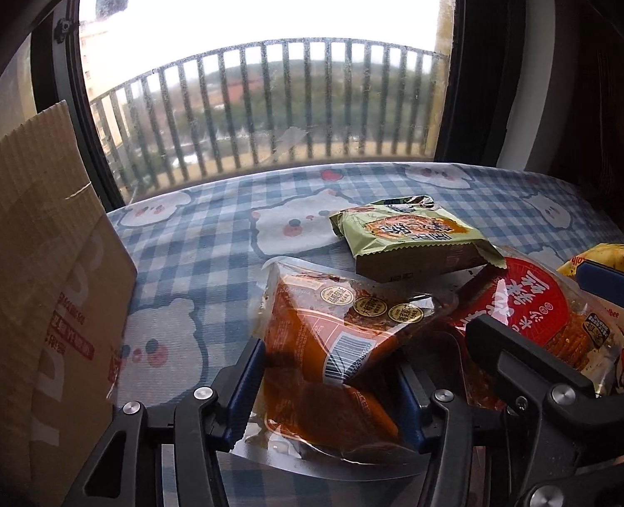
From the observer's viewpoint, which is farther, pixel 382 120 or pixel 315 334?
pixel 382 120

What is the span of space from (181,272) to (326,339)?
5.31 inches

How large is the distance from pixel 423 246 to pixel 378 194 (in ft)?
0.44

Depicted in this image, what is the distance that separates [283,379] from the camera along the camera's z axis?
9.8 cm

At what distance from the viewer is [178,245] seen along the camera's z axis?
0.20m

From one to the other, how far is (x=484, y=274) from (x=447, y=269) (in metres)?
0.03

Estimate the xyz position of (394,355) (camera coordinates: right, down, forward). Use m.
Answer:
(0.032, 0.039, 0.090)

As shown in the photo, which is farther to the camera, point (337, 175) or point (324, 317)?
point (337, 175)

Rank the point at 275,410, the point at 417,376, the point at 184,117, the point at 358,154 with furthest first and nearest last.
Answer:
the point at 358,154 > the point at 184,117 > the point at 275,410 > the point at 417,376

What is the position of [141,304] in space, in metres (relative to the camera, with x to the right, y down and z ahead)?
(-0.125, 0.034, 0.155)

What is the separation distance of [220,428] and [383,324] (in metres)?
0.07

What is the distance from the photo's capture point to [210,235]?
204 mm

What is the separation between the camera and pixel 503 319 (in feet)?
0.32

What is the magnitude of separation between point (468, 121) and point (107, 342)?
62.8 cm

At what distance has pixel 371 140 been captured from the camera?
493 mm

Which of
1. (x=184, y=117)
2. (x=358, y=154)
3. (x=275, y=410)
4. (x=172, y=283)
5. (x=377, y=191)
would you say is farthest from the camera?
(x=358, y=154)

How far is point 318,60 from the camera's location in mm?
365

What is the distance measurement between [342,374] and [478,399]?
2.50 inches

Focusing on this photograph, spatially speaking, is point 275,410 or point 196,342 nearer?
point 275,410

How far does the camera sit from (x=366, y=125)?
1.538 ft

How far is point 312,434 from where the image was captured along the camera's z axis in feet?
0.28

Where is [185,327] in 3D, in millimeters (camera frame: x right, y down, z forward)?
(-80, 44, 142)

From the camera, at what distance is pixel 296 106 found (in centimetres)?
42.6
